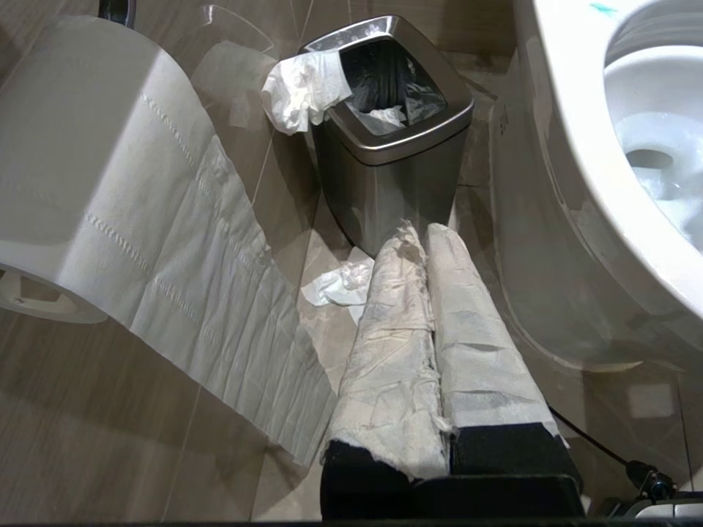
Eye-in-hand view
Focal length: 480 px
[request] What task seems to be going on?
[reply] Picking up bathroom litter
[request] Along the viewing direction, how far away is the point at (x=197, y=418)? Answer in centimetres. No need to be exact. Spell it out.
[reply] forty-three centimetres
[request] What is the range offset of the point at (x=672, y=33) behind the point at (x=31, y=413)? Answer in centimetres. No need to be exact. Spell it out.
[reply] twenty-seven centimetres
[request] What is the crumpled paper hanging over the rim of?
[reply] Bin
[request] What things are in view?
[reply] Toilet, trash bin, toilet paper roll, crumpled paper, gripper
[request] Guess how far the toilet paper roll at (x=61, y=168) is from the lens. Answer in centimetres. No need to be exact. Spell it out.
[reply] fifteen centimetres
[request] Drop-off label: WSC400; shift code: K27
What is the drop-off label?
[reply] WSC400
